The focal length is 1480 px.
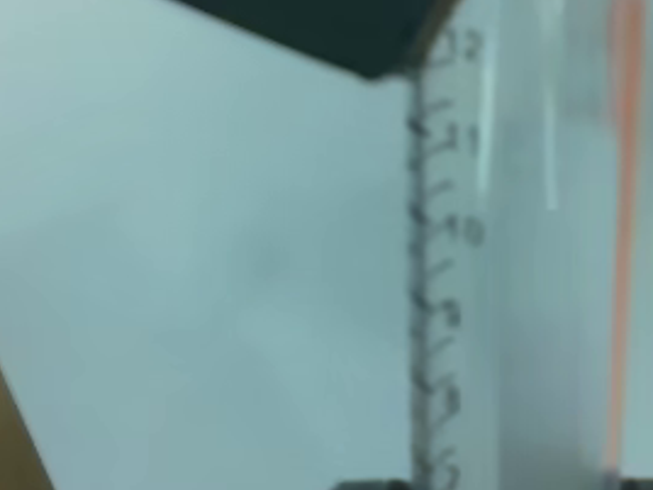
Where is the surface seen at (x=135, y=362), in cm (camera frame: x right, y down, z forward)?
(-5.1, 3.1, 40.5)

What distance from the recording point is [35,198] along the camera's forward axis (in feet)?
1.43

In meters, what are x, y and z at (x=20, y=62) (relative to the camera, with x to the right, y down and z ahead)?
(-0.091, -0.055, 0.458)

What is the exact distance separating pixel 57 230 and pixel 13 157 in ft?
0.10

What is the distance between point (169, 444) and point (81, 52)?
0.13 metres

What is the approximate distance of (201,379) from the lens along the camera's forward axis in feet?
1.30

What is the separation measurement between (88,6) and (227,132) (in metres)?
0.07

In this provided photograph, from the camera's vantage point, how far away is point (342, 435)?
37.5 centimetres

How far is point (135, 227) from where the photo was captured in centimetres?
42.1

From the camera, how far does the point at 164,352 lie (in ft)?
1.32

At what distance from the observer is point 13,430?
1.38 metres

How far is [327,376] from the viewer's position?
0.38 meters

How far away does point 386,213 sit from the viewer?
1.290ft

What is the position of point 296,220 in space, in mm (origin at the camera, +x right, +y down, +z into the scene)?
(-8, -7, 403)

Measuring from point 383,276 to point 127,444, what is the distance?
0.08m

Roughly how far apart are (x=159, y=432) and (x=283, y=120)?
92 millimetres

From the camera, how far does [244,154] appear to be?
41.6 cm
